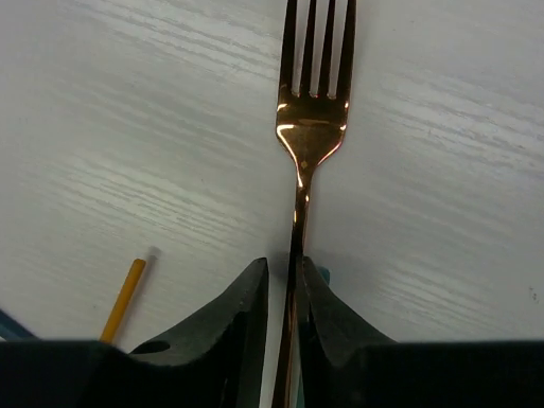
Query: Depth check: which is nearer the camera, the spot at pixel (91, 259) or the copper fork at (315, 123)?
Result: the copper fork at (315, 123)
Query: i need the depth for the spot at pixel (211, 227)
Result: 6.1 in
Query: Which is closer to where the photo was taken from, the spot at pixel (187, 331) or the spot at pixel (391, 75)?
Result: the spot at pixel (187, 331)
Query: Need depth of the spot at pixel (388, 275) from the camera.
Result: 5.9 in
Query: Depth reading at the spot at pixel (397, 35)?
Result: 5.1 in
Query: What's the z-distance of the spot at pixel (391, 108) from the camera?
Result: 5.3 in
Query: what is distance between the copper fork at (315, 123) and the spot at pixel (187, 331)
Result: 3.2 in
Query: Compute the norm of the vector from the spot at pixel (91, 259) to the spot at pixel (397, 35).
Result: 5.3 in
